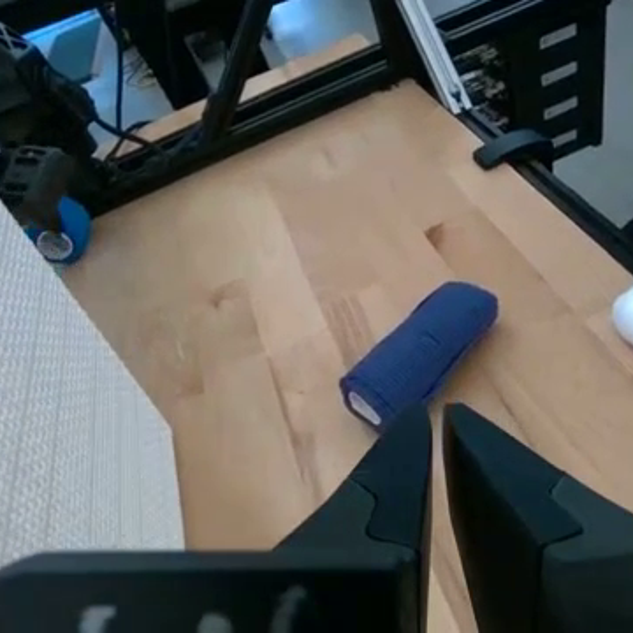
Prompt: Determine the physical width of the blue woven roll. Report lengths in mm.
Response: 39mm.

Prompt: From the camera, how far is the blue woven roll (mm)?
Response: 303mm.

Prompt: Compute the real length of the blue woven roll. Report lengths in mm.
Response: 106mm.

